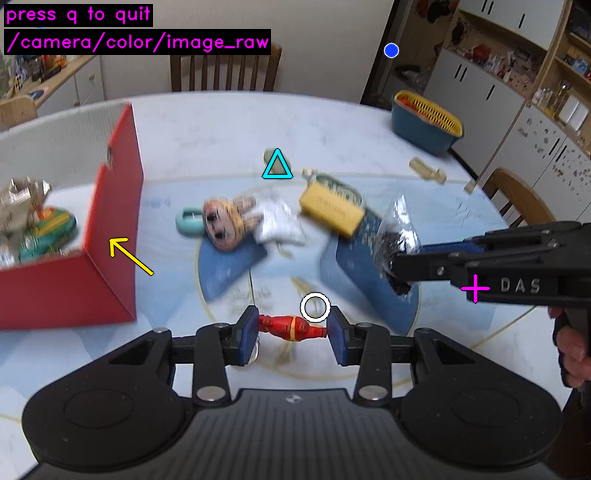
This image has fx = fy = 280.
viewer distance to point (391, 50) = 230.8 centimetres
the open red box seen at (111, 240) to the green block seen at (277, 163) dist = 24.5 centimetres
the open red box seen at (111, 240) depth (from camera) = 17.9 centimetres
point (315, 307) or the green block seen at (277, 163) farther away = the green block seen at (277, 163)
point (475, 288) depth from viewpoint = 11.1 centimetres
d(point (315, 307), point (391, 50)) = 317.5 centimetres
